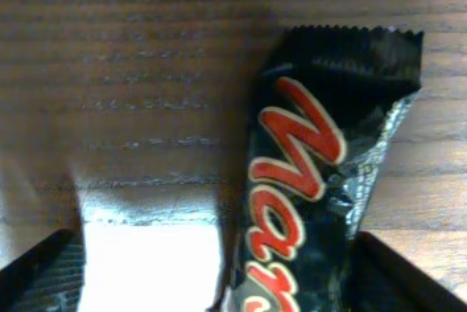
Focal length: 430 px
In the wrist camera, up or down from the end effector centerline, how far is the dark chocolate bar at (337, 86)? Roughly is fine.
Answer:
Up 43 millimetres
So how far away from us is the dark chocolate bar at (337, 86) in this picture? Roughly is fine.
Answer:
72 millimetres
